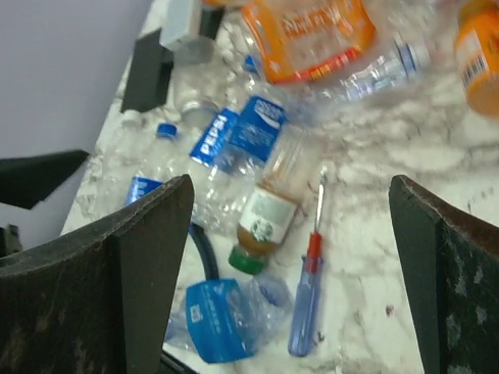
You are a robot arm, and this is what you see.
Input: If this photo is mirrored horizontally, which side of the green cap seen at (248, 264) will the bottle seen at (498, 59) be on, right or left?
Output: Left.
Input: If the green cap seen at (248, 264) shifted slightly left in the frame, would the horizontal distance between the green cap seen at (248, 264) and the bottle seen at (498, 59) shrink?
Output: No.
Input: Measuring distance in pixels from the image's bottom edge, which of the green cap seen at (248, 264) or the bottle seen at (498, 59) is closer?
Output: The green cap.
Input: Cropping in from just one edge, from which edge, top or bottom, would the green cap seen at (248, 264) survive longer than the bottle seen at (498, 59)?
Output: Top.
